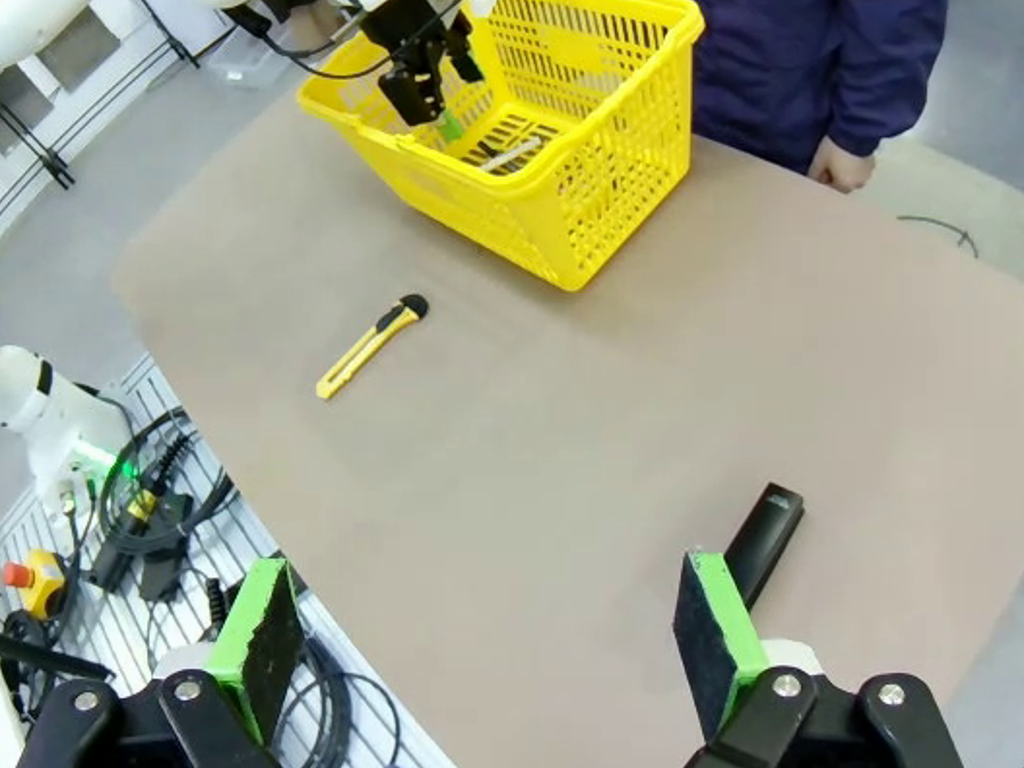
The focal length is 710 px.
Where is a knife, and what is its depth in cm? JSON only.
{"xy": [371, 350], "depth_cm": 70.7}
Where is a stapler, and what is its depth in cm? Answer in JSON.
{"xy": [759, 540], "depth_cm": 43.9}
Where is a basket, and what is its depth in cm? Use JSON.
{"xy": [611, 161], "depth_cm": 56.3}
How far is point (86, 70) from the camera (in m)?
3.47
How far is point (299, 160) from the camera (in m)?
0.97
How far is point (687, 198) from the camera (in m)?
0.67
